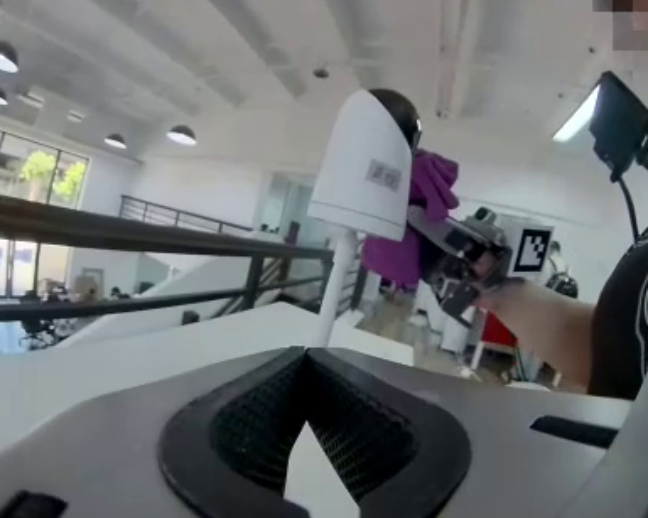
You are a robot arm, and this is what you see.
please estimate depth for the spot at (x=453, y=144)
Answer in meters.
Roughly 3.916 meters
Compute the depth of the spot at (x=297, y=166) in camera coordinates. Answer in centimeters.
Roughly 496.6 centimeters
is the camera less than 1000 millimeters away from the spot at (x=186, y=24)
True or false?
False
